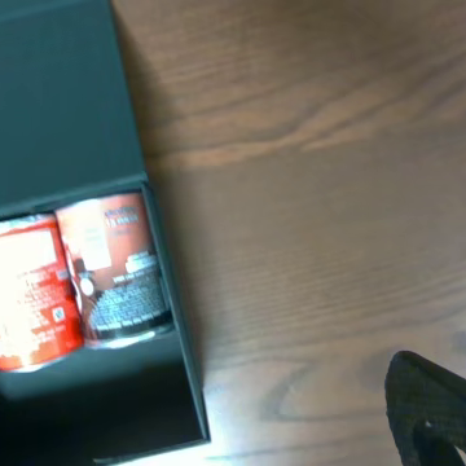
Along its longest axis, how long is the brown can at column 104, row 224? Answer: 9.9 cm.
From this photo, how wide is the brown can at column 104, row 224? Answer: 6.0 cm.
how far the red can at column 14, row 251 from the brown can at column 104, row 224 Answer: 6.4 cm.
